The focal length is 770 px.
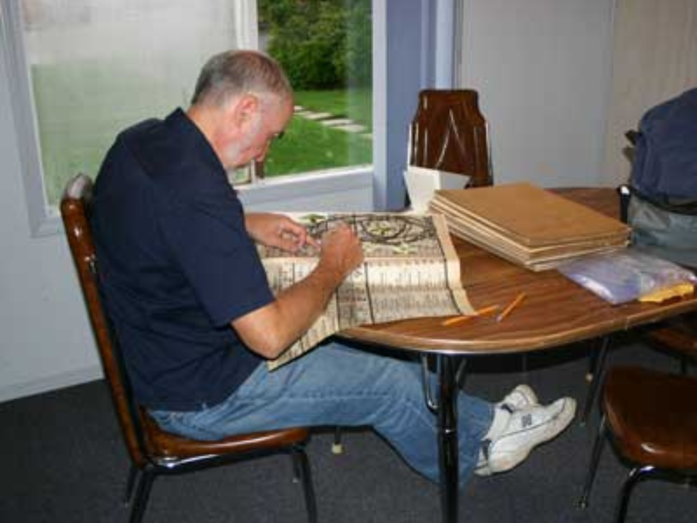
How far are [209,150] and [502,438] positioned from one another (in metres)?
0.94

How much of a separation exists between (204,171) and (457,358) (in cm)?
62

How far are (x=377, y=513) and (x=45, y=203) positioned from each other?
4.76ft

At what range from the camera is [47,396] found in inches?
103

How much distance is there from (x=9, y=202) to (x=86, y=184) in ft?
3.39

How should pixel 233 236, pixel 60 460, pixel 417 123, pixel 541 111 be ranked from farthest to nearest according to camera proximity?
1. pixel 541 111
2. pixel 417 123
3. pixel 60 460
4. pixel 233 236

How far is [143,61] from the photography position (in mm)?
2605

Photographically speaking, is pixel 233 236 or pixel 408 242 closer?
pixel 233 236

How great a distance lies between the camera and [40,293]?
2543 mm

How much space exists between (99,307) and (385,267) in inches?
21.2

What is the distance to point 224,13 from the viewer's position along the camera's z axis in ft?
8.86

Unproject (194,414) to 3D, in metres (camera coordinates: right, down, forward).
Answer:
(-0.31, 0.30, 1.53)

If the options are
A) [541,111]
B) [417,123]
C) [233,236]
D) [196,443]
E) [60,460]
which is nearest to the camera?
[233,236]

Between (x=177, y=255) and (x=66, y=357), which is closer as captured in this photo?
(x=177, y=255)

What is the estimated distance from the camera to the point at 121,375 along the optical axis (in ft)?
4.82

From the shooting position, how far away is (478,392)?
8.56 feet

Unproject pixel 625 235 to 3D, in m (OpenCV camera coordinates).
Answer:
(0.60, -0.06, 1.65)

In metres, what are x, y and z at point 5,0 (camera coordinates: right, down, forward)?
(-1.03, -0.78, 2.29)

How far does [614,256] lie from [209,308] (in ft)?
2.77

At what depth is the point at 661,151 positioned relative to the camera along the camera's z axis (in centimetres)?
189

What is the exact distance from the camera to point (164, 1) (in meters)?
2.57

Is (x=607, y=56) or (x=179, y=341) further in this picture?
(x=607, y=56)

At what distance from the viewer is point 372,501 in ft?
6.79
